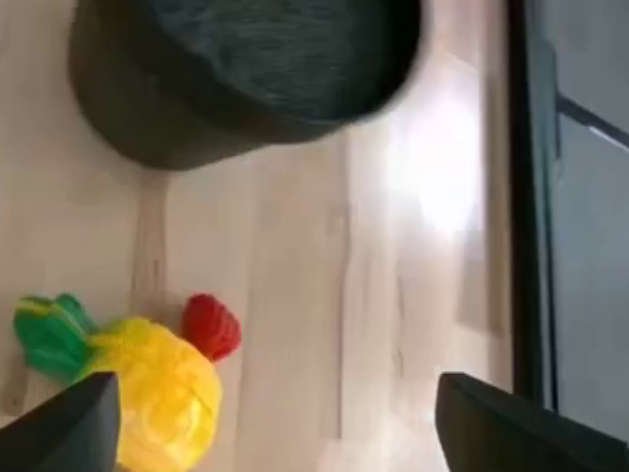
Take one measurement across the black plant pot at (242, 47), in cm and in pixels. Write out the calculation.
Physical size ≈ 12.8 cm
Edge pixels: (69, 66), (410, 66)
Size in pixels = 410 - 69 = 341 px
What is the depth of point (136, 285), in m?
0.252
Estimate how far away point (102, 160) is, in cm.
25.3
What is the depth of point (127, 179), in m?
0.257
